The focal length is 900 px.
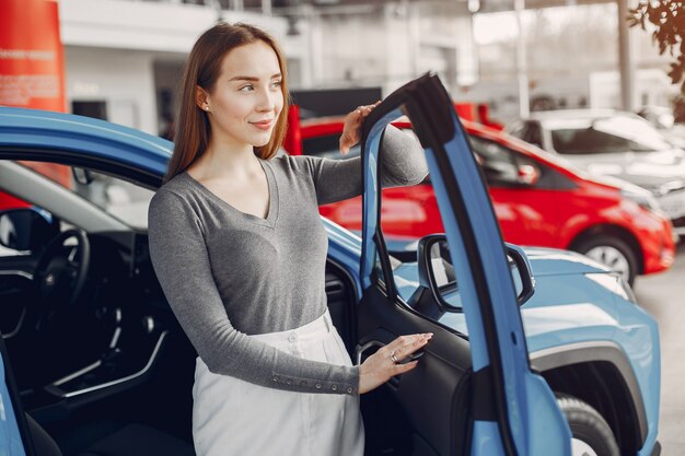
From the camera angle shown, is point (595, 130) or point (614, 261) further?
point (595, 130)

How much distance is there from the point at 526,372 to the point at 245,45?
914mm

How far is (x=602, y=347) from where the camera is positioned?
2594 millimetres

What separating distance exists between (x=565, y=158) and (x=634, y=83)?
45.4 ft

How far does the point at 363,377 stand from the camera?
1.85 meters

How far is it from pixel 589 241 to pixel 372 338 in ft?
17.3

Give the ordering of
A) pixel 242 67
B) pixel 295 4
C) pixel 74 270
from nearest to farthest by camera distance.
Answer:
pixel 242 67
pixel 74 270
pixel 295 4

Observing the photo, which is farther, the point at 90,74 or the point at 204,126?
the point at 90,74

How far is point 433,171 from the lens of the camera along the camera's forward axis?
1.61m

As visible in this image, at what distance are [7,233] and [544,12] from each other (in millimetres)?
24627

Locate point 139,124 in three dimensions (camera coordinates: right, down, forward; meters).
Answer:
(-5.05, -2.58, 22.31)

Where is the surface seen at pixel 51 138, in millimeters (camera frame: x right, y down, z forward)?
(-689, -213, 2129)

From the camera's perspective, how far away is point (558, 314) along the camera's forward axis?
2588 mm

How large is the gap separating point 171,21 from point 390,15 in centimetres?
1043

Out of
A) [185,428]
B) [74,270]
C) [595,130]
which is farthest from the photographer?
[595,130]

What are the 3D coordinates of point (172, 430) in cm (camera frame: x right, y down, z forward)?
(-54, 64, 285)

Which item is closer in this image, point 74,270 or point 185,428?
point 185,428

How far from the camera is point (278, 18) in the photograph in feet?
83.0

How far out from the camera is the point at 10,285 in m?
3.44

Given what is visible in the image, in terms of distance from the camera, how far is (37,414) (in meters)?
2.83

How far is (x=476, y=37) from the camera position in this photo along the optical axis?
27.8 m

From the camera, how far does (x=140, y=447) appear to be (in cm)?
278

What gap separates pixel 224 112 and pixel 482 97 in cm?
1999
